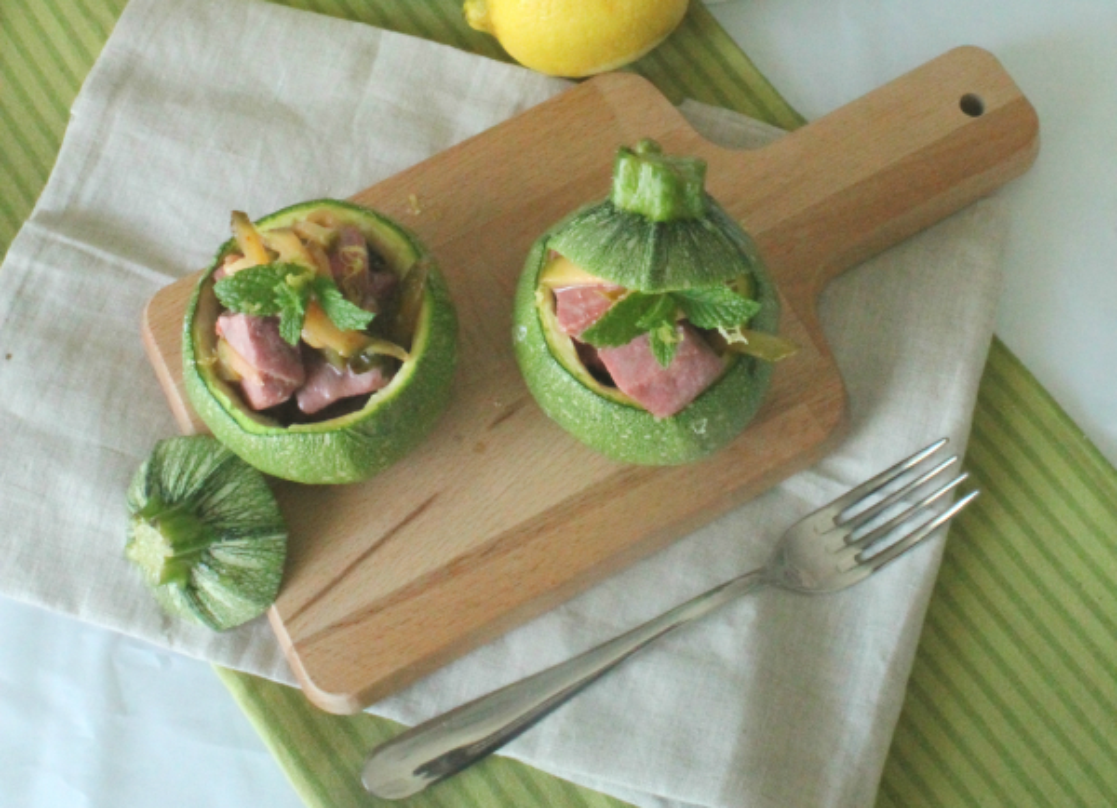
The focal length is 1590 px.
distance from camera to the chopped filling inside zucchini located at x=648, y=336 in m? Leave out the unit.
0.436
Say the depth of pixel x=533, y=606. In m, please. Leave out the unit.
0.484
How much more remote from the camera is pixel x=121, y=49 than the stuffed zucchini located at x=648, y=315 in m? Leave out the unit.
0.103
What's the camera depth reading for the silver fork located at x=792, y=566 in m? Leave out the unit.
0.491
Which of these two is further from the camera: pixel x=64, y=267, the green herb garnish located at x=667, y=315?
pixel x=64, y=267
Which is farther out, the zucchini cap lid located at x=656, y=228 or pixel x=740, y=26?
pixel x=740, y=26
